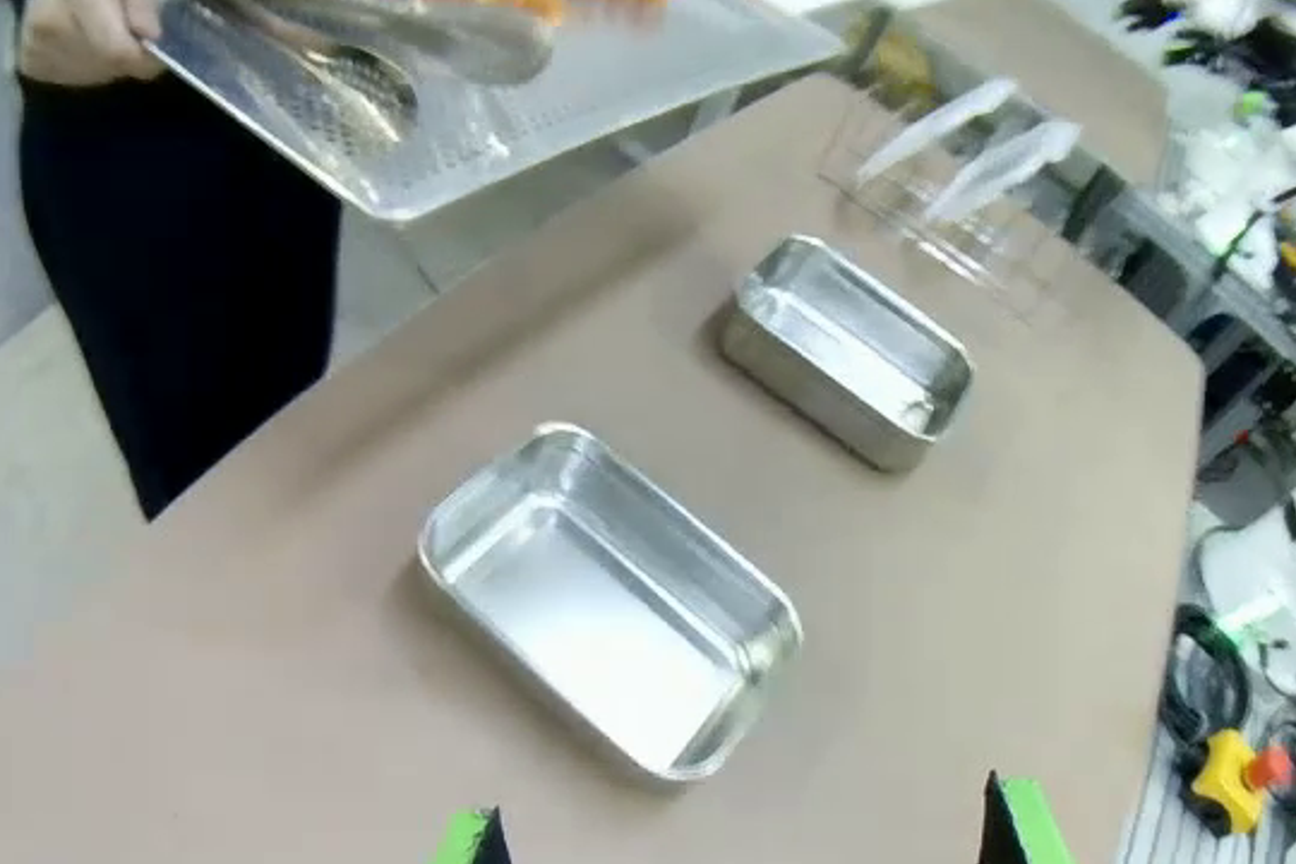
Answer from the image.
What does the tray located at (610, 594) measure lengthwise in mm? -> Lengthwise, the tray located at (610, 594) comes in at around 198 millimetres.
